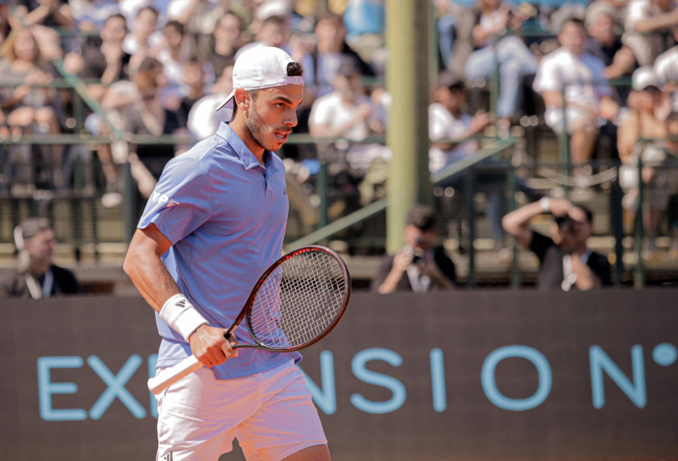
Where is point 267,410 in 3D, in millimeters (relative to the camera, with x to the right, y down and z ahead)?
(-255, 645, 6758)

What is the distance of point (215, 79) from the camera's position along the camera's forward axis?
57.8ft

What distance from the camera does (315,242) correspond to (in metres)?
14.4

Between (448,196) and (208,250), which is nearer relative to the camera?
(208,250)

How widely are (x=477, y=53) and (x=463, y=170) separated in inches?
165

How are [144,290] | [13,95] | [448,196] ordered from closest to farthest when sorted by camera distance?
[144,290] < [448,196] < [13,95]

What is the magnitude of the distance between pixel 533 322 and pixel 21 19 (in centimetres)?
896

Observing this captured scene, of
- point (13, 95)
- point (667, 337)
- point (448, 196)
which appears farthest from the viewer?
point (13, 95)

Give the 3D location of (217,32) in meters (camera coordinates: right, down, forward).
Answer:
(-1.16, -1.91, 18.19)

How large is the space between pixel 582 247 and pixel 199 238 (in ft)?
23.4

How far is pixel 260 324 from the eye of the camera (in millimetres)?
6641

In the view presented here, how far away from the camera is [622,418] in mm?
12023

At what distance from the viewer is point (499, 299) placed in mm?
12016

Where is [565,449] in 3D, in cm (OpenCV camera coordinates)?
(144, 139, 1200)

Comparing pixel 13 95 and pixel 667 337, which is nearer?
pixel 667 337

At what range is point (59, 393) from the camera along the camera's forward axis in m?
11.7

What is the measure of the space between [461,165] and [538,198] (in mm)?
659

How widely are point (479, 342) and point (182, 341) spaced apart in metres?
5.72

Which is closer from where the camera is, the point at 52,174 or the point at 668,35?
the point at 52,174

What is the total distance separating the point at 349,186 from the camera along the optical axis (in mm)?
14805

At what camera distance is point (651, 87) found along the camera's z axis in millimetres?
16172

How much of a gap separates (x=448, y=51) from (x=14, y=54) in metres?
4.27

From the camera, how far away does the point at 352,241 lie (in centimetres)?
1483
